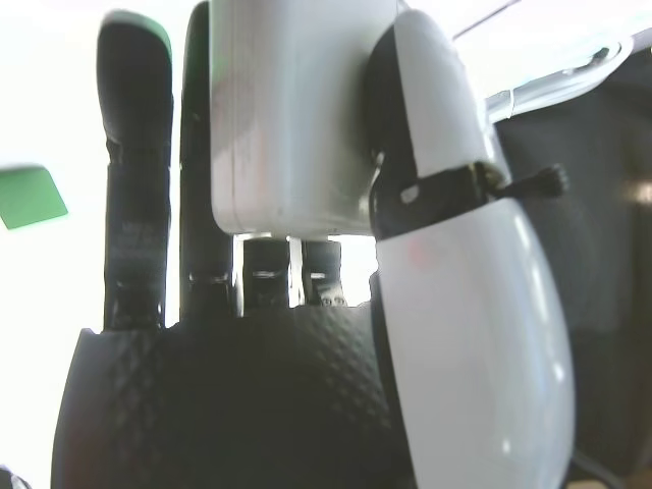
1. How far is the point at x=604, y=91 from where the picture was taken?
(a) 18.3 cm
(b) 30.7 cm
(c) 51.6 cm
(c) 51.6 cm
